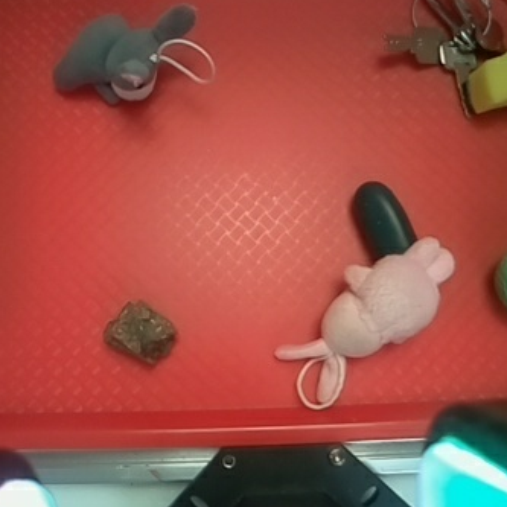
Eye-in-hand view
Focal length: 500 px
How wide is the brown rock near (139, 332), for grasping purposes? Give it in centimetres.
3.6 cm.
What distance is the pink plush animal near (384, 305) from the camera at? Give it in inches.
10.7 in.
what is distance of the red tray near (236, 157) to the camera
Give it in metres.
0.301 m.
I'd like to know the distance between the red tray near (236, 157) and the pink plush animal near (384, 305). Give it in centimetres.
12.3 cm.
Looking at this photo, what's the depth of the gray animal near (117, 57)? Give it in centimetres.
28.5 cm.
